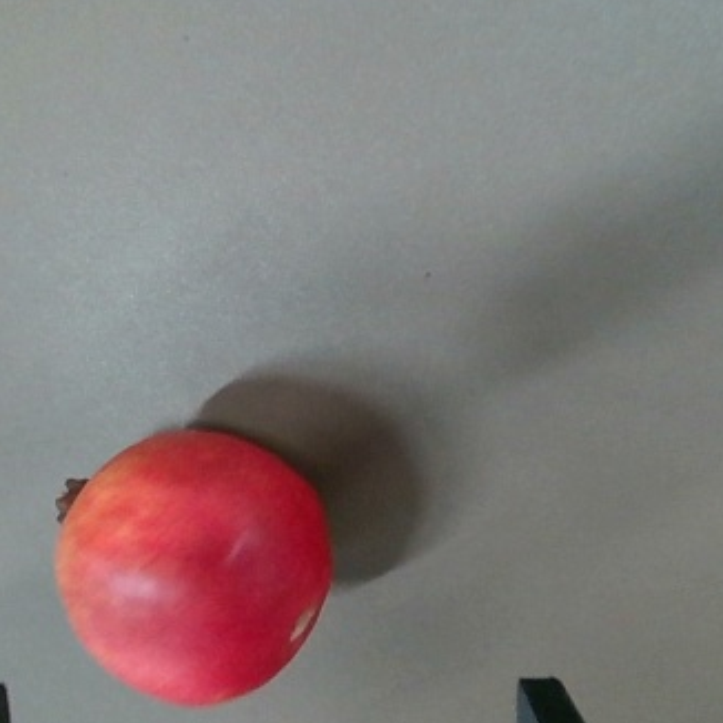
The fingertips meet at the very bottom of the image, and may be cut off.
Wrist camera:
(1) How far ahead of your fingertips is the red fruit at column 191, row 551, counting only the way the gripper faces? No need to be exact.
Solution: approx. 0.06 m
(2) Checking alignment with the red fruit at column 191, row 551: does the arm go left or right?
Solution: left
(3) Homework: given the wrist camera view, must the robot's hand move up or down to point directly at the red fruit at column 191, row 551?
Solution: up
